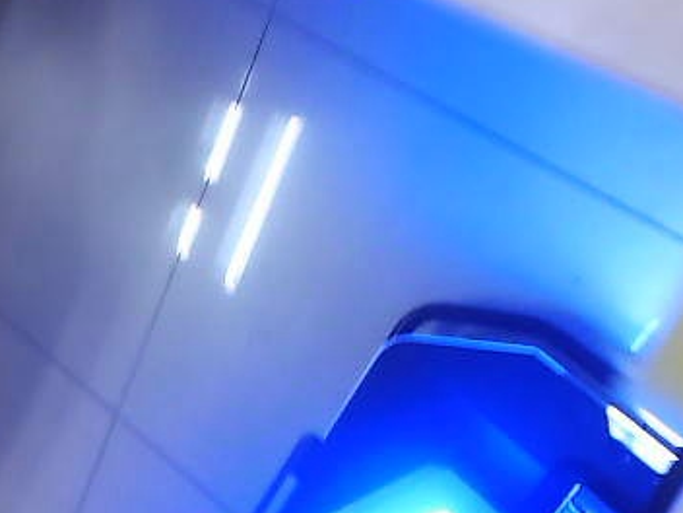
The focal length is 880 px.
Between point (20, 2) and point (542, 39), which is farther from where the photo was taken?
point (20, 2)

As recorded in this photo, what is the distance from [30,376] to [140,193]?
328 millimetres

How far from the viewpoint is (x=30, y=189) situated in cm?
118.3

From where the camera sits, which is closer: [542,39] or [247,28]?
[542,39]

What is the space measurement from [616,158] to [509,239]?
12.8 centimetres

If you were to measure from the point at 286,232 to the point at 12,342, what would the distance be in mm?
486

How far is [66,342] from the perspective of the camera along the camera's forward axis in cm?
118.2

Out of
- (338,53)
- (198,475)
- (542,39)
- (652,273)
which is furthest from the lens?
(198,475)

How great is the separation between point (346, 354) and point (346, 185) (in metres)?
0.182

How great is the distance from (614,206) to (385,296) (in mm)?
257

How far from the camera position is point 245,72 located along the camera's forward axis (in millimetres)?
978

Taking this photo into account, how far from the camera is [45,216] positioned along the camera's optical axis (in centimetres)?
117.5

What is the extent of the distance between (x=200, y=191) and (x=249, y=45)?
0.588 feet

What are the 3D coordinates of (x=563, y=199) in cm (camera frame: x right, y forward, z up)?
(20.7, 81.1, 5.3)

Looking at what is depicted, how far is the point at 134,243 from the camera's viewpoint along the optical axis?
1097 mm

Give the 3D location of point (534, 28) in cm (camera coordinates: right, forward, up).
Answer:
(3.0, 13.3, 3.5)

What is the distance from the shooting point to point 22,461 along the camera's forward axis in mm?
1263

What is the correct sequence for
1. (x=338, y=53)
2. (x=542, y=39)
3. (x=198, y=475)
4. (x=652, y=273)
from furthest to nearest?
(x=198, y=475)
(x=338, y=53)
(x=652, y=273)
(x=542, y=39)

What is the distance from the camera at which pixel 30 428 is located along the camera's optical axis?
1.243 m

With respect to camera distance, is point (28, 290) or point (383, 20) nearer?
point (383, 20)

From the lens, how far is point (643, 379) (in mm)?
101

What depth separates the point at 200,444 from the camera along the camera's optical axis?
1.081 m

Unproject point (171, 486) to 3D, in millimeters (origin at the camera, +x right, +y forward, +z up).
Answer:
(-208, 1117, -282)
